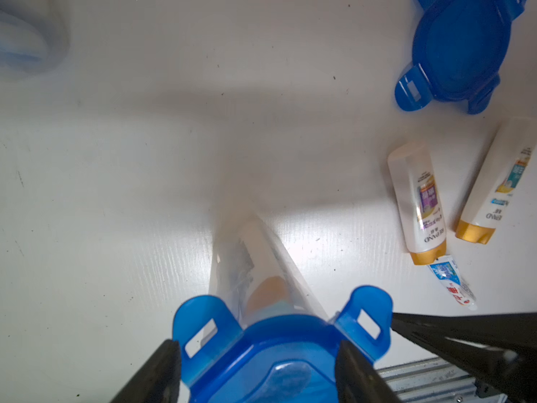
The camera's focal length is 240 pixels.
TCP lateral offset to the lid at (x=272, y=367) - Right 0.6 centimeters.
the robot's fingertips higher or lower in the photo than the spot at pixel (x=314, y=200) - Lower.
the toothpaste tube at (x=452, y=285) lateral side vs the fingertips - Right.
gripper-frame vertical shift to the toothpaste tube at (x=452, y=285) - Down 10.5 centimeters.
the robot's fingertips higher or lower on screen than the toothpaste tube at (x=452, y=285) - Lower.
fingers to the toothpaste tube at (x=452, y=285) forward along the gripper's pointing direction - 15.2 centimeters.
